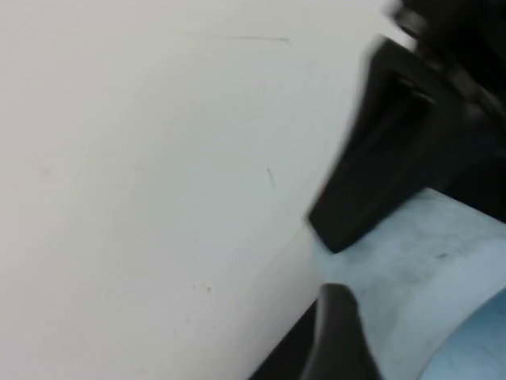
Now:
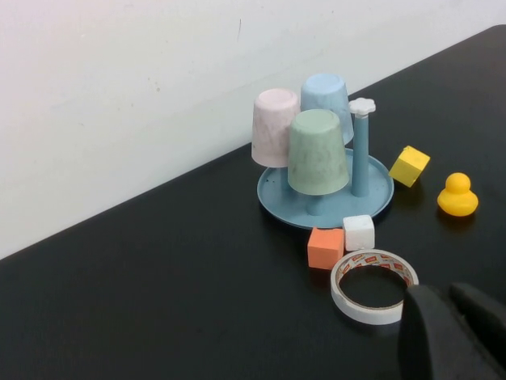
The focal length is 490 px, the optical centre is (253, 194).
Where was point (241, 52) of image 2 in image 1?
[290, 207]
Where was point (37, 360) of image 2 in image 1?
out of view
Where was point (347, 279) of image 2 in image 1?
out of view
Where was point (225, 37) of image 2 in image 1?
[265, 205]
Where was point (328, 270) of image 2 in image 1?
out of view
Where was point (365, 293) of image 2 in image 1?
out of view
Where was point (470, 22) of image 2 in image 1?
out of view
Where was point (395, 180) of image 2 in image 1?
out of view
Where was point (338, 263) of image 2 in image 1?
out of view
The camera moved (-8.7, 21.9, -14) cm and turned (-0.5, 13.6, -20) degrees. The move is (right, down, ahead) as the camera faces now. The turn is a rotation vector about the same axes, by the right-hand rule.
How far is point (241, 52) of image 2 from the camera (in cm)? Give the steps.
Same point in image 1: (290, 207)
Lens distortion: small
Without the rotation = (290, 207) rotated by (0.5, -13.6, 20) degrees = (169, 195)
Disparity in y = 195 - 52 = 143 px
Pixels from centre = 195 - 194 = 1 px
Depth = (focal length · move down - pixels from centre · move ahead) / disparity = (490 · 21.9 - 1 · (-14)) / 143 = (10731 - (-14)) / 143 = 10745 / 143 = 75.1 cm
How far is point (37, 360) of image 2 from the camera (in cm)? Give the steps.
Same point in image 1: out of view, so can't triangulate
Depth ≈ 51.5 cm
